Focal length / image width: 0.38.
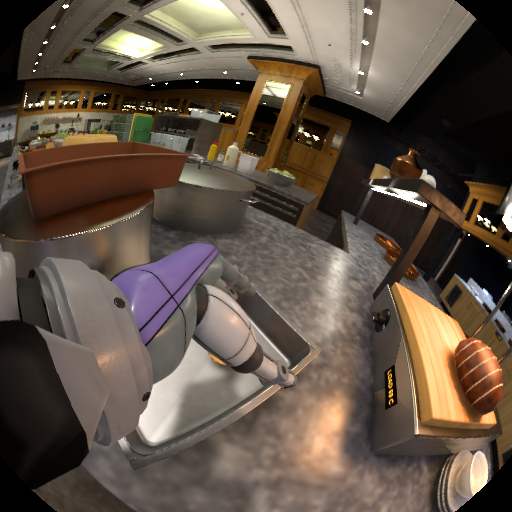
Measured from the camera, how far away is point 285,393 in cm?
25.2

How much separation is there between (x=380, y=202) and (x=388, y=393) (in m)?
6.12

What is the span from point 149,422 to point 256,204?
5.232ft

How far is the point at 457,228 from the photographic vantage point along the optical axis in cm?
317.0

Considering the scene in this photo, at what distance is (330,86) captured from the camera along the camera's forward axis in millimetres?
2702

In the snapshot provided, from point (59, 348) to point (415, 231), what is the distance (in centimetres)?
69.1

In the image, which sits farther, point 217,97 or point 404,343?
point 217,97

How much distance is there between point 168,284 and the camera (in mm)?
70

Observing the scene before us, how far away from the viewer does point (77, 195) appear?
8.19 inches

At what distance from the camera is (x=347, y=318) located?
457mm

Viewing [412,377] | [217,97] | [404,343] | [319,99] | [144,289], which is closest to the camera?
[144,289]

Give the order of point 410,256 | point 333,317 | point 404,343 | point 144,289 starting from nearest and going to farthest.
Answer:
point 144,289
point 404,343
point 333,317
point 410,256

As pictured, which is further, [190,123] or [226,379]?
[190,123]

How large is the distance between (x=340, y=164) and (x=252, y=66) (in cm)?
366.3

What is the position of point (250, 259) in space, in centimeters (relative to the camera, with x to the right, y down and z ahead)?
(-1.6, 1.0, 55.3)

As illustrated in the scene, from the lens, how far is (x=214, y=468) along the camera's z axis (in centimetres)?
12.9

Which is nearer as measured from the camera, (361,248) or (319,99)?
(361,248)

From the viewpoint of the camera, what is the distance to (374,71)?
58.57 inches

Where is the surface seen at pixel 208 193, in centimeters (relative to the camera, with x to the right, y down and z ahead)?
(-13.1, -17.3, 51.2)

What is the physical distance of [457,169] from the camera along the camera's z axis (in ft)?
10.76

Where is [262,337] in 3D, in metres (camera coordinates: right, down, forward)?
(0.012, 0.149, 0.335)

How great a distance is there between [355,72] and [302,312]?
3.54 meters

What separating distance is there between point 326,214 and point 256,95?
4.07m
